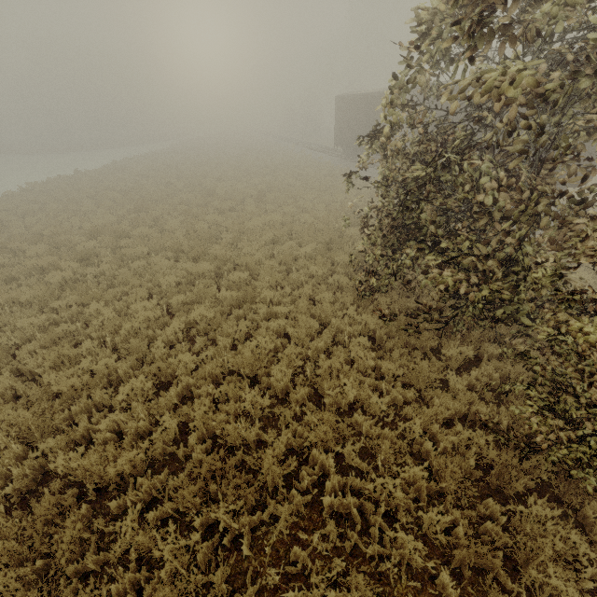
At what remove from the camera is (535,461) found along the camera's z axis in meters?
4.40

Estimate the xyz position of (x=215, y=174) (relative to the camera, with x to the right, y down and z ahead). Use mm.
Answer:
(-6997, -10358, 25016)

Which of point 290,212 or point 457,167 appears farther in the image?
point 290,212

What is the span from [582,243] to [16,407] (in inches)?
354

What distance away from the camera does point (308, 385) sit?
6.16 metres

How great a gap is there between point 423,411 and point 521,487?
4.88 ft

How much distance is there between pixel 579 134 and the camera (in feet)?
14.9

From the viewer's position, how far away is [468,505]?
13.9 feet

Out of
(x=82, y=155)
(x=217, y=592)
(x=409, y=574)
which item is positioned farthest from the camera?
(x=82, y=155)

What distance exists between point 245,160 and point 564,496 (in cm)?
3121

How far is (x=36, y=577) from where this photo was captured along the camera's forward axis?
11.9 ft

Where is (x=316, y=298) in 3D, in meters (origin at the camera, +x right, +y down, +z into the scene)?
(0.50, -0.01, 8.20)

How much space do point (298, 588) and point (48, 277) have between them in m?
10.9

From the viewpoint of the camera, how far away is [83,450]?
4766mm

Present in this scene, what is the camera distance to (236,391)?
5480 millimetres

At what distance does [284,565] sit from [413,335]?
199 inches

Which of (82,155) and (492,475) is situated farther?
(82,155)

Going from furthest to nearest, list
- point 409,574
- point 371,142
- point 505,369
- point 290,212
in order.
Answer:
point 290,212 → point 371,142 → point 505,369 → point 409,574

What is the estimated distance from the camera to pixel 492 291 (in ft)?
14.5

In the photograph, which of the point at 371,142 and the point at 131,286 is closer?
the point at 371,142
